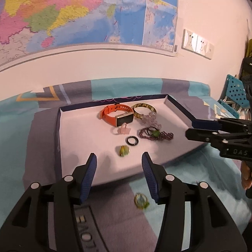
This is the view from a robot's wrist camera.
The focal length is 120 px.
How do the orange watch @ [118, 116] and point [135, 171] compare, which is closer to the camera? point [135, 171]
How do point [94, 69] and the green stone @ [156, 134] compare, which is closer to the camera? green stone @ [156, 134]
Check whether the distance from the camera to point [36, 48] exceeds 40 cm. no
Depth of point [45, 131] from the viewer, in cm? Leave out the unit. 20.7
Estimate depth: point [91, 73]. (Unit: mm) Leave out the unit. 313
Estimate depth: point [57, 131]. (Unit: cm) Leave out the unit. 18.3
